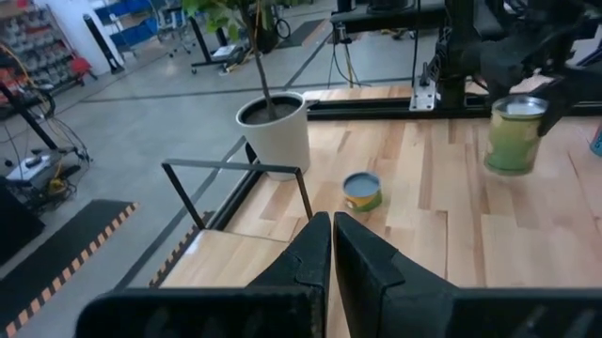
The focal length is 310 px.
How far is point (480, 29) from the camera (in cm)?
88.8
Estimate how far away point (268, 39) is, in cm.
461.5
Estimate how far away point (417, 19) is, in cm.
90.5
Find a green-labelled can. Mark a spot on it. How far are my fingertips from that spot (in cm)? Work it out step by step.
Where the fingertips would meet: pixel (331, 225), depth ≈ 11.0 cm
Green-labelled can: pixel (519, 109), depth ≈ 40.3 cm
Forward = object depth - fingertip depth = 40.3 - 11.0 = 29.3 cm
Right of the fingertips ≈ 27.9 cm
Down from the fingertips ≈ -10.3 cm
Straight-line distance = √(forward² + right² + down²) = √(29.3² + 27.9² + (-10.3)²) = 41.7 cm
